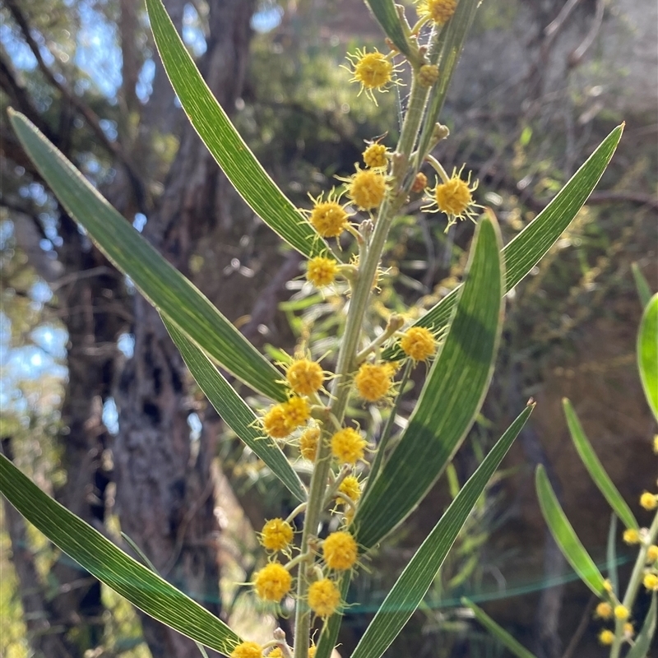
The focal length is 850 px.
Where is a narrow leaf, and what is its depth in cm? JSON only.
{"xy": [443, 396], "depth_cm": 11.9}
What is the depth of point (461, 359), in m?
0.117
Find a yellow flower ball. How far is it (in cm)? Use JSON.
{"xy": [366, 188], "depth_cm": 13.0}
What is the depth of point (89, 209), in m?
0.121
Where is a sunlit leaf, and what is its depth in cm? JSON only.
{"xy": [149, 267], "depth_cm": 12.4}
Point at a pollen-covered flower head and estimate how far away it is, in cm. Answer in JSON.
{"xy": [454, 197], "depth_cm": 13.9}
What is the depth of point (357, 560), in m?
0.129
